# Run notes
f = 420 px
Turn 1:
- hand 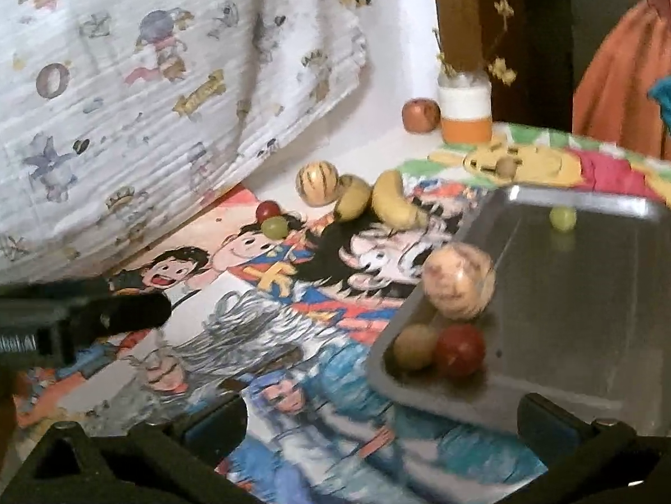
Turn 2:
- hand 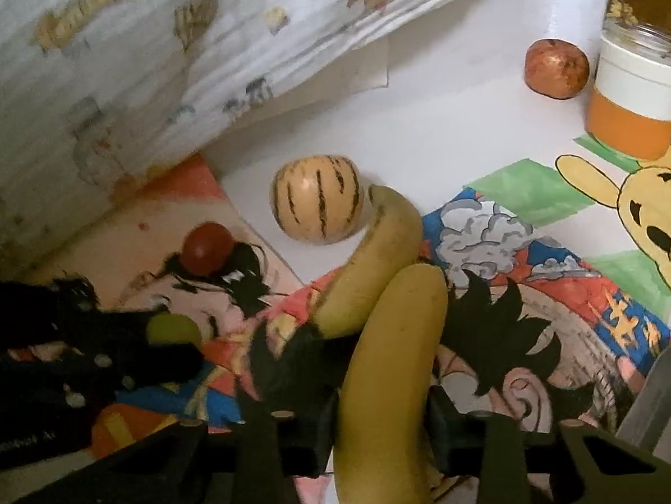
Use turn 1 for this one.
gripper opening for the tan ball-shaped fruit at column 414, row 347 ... 2.7cm
